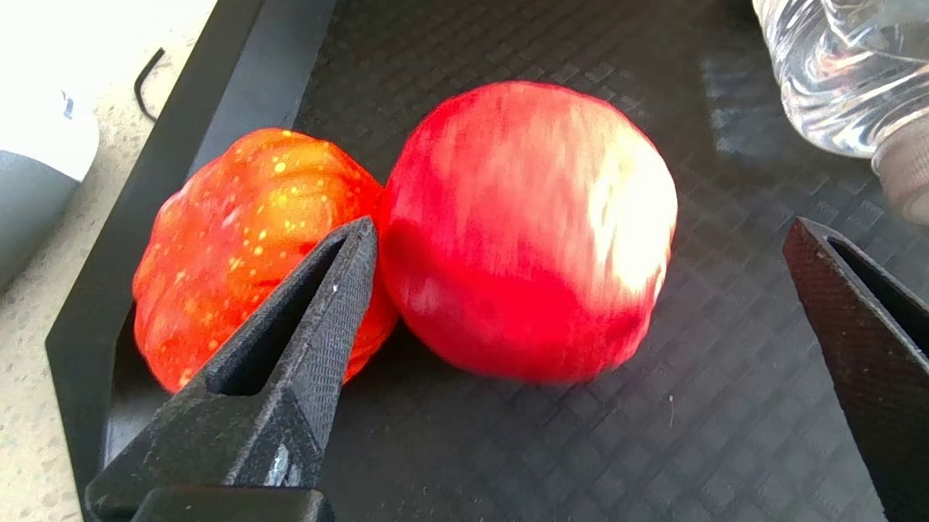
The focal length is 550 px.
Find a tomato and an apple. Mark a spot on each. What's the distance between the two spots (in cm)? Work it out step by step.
Tomato: pixel (243, 240), depth ≈ 14.3 cm
Apple: pixel (529, 231), depth ≈ 12.5 cm
Difference across the image ≈ 7.5 cm
Depth difference = 14.3 − 12.5 = 1.8 cm
Distance = √(difference across the image² + depth difference²) = √(7.5² + 1.8²) = 7.7 cm
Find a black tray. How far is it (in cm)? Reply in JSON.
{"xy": [504, 13], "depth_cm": 27.6}
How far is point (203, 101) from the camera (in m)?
0.228
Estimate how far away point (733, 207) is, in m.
0.206
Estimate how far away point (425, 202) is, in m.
0.133
